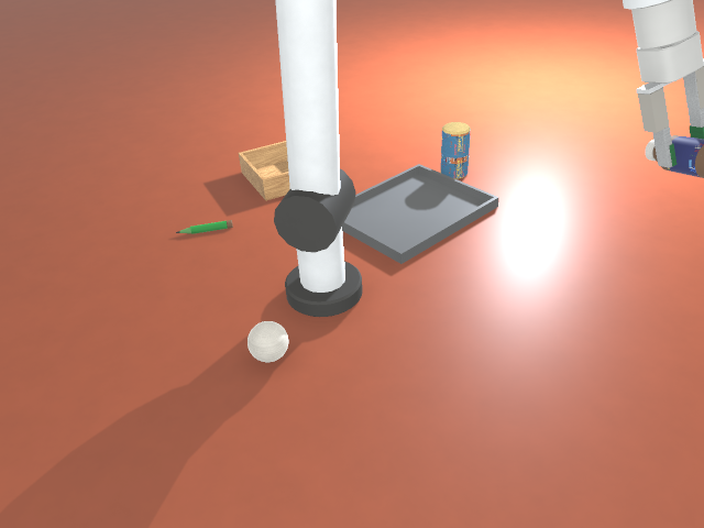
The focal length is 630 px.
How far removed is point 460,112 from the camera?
1847 millimetres

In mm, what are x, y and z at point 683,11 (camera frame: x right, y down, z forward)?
(391, -298, 743)

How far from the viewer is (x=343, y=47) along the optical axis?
2427mm

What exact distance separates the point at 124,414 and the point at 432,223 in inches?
28.46

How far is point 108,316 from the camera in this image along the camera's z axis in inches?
45.47

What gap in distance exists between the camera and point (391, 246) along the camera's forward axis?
1248 mm

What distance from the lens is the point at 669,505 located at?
2.587 ft

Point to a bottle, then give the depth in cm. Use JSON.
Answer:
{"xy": [683, 155], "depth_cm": 82.5}

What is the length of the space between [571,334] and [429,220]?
0.426 metres

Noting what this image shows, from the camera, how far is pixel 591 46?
7.491ft

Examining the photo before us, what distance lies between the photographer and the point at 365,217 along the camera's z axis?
54.62 inches

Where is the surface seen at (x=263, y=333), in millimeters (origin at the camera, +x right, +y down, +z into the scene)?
(-140, 111, 997)

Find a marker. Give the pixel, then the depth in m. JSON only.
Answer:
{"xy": [208, 227], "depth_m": 1.367}

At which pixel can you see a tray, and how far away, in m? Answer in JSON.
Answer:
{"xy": [415, 211], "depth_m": 1.396}

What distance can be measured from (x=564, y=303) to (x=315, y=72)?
1.951 ft

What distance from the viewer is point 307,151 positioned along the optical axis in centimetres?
96.2

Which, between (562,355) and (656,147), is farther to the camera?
(562,355)

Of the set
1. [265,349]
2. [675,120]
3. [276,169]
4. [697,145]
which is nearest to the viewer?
[697,145]

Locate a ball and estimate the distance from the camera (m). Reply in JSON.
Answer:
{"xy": [267, 341], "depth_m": 0.993}

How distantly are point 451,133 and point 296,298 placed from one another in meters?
0.589
